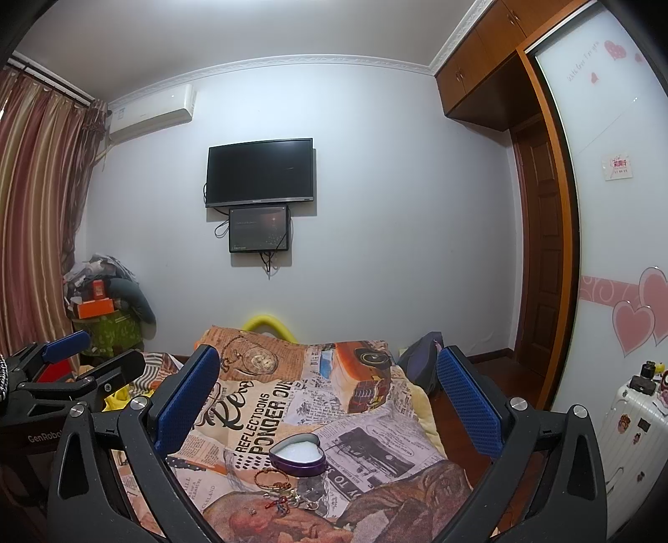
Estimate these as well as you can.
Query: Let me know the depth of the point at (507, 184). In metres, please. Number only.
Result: 1.71
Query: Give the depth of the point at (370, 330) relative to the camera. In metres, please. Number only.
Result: 1.74
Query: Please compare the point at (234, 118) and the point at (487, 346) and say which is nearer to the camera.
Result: point at (234, 118)
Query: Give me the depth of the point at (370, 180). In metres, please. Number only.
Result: 1.65
